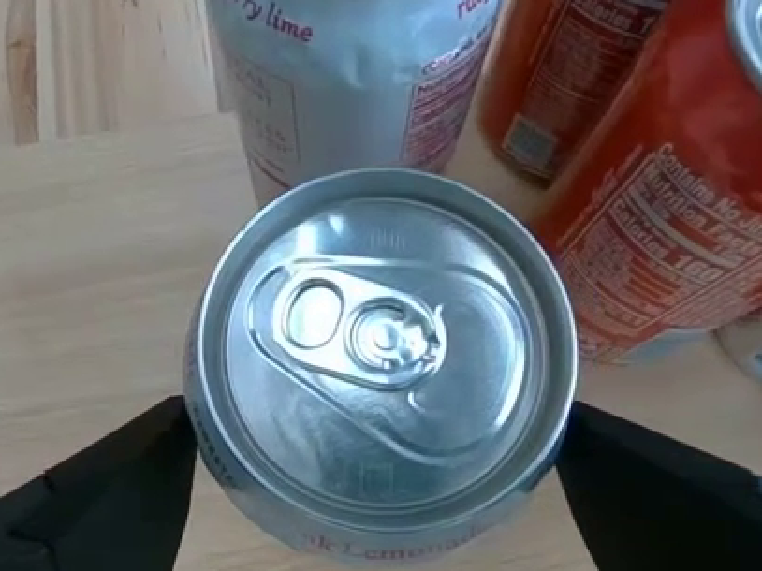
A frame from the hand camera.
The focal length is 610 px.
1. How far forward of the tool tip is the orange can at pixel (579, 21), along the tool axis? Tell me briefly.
Approximately 3.3 inches.
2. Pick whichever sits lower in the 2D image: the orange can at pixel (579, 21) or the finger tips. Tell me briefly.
In the 2D image, the finger tips appear lower than the orange can at pixel (579, 21).
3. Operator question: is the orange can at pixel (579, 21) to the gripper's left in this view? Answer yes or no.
No
